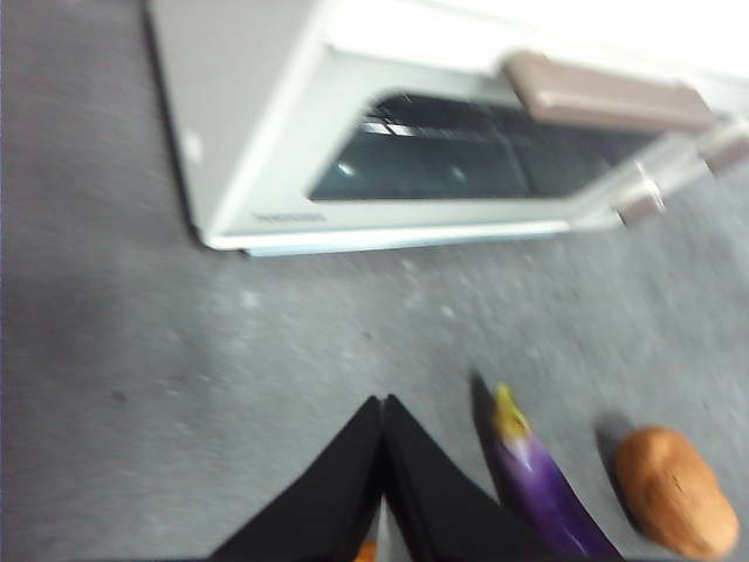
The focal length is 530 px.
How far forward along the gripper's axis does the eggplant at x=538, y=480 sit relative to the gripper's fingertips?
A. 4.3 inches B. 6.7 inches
B.
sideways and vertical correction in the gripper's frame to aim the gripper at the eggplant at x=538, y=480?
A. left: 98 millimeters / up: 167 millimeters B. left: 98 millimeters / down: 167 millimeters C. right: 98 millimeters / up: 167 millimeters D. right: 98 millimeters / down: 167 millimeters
D.
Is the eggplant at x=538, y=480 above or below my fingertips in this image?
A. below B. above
A.
